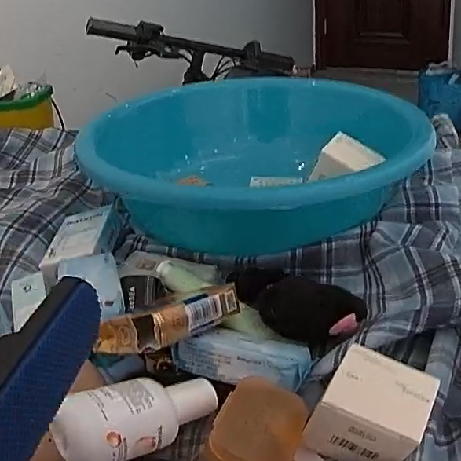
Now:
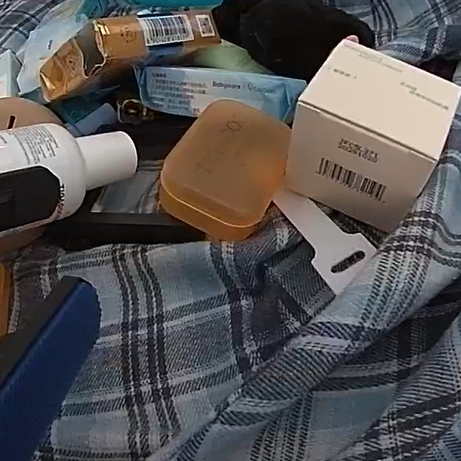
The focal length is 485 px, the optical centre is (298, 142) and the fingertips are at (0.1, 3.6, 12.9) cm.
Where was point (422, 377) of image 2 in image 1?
out of view
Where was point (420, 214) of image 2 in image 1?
out of view
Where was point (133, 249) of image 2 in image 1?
out of view
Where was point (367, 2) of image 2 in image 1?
[359, 262]
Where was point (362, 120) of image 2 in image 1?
[366, 415]
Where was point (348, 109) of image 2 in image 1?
[355, 406]
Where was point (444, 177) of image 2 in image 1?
[423, 445]
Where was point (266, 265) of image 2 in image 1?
out of view
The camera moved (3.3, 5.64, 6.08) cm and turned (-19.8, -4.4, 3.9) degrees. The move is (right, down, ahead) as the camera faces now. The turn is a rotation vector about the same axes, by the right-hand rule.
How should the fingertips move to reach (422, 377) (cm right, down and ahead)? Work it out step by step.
Same point in image 1: out of view, so can't triangulate
Estimated depth: about 11.9 cm
Right of the camera: about 3.4 cm
Down from the camera: about 6.4 cm
Offset = (right, down, depth) - fingertips = (3.4, 6.4, 11.9) - (0.1, 3.6, 12.9) = (3.3, 2.8, -1.0) cm
Is that point where the fingertips would close? no
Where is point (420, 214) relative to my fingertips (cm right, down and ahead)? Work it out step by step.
Same point in image 1: out of view, so can't triangulate
Estimated depth: about 15.7 cm
Right of the camera: about 4.1 cm
Down from the camera: about 2.4 cm
Offset = (right, down, depth) - fingertips = (4.1, 2.4, 15.7) - (0.1, 3.6, 12.9) = (4.0, -1.2, 2.8) cm
Is that point where the fingertips would close? no
